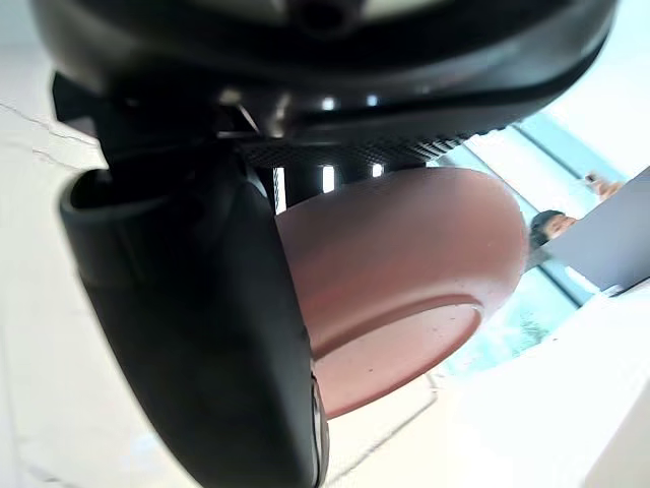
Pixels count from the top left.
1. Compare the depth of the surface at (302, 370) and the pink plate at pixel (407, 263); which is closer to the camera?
Going with the surface at (302, 370).
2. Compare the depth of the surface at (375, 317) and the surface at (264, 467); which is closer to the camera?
Going with the surface at (264, 467).
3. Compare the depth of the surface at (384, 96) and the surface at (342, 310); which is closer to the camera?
Going with the surface at (384, 96).
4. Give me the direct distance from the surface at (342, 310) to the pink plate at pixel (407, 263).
My estimate is 2.4 centimeters.
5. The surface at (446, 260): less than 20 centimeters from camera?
yep
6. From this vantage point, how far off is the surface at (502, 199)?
Looks like 10.7 centimeters.
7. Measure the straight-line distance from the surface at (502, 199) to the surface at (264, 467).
Just about 10.7 centimeters.
